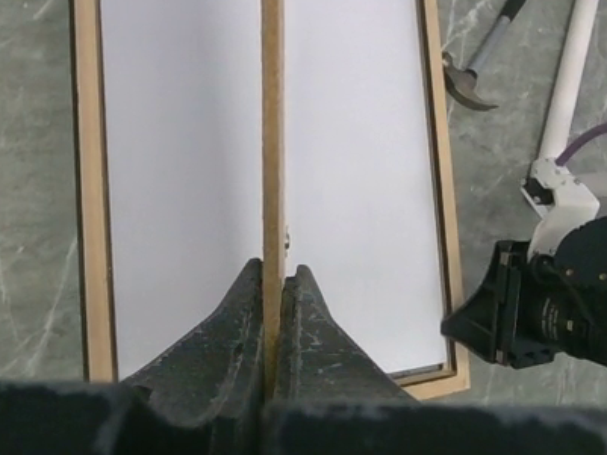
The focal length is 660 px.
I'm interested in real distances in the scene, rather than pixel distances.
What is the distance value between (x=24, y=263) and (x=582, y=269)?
0.366m

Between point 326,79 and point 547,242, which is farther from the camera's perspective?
point 326,79

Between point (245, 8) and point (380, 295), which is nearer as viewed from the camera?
point (245, 8)

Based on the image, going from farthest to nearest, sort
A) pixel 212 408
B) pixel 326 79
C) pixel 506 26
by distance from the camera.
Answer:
pixel 506 26, pixel 326 79, pixel 212 408

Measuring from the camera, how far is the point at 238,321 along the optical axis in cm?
10.7

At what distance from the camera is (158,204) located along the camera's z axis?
49.2 cm

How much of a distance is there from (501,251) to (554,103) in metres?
0.261

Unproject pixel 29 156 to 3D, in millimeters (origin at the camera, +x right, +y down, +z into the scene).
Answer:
(-189, -50, 451)

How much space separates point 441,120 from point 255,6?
0.679 feet

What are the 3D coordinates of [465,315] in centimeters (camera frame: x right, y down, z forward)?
(14.2, 7.6, 57.6)

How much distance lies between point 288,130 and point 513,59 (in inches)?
11.75

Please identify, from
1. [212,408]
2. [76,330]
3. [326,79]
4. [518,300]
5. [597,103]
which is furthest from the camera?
[597,103]

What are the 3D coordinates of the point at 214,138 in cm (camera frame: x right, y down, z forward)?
(-7.1, -7.1, 51.7)

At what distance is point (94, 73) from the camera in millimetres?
468

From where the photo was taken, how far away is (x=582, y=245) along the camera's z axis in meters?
0.421

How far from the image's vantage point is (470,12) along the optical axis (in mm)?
668

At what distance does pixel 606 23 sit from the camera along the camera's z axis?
78.1 centimetres

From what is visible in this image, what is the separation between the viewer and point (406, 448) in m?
0.033

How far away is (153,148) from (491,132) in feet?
1.167

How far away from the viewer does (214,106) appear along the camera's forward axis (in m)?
0.519

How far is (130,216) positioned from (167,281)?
0.055 metres

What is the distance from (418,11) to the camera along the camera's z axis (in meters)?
0.624

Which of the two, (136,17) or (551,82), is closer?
(136,17)
